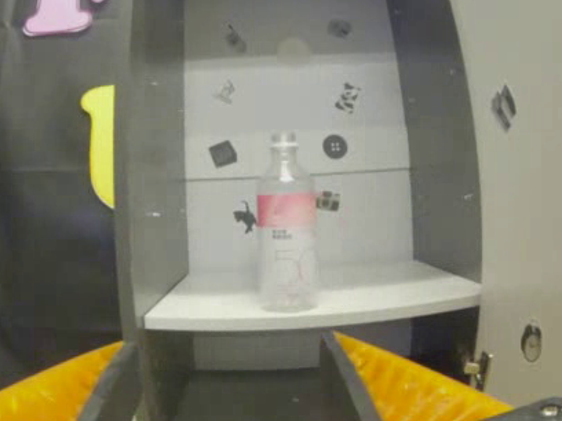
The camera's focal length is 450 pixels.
(1) What's the distance to pixel (x=72, y=274) from the camera position?
Solution: Close to 87.0 centimeters.
(2) Tell me how much more distant pixel (x=21, y=85) is than pixel (x=160, y=235).
Solution: Around 34.8 centimeters deeper.
(3) Can you tell how much farther the camera is from pixel (x=456, y=112) than from pixel (x=496, y=270)?
Solution: Pixel (x=456, y=112) is farther by 9.1 centimeters.
(4) what is distance of pixel (x=313, y=84) to the camera
Solution: It's roughly 70.1 centimeters from the lens.
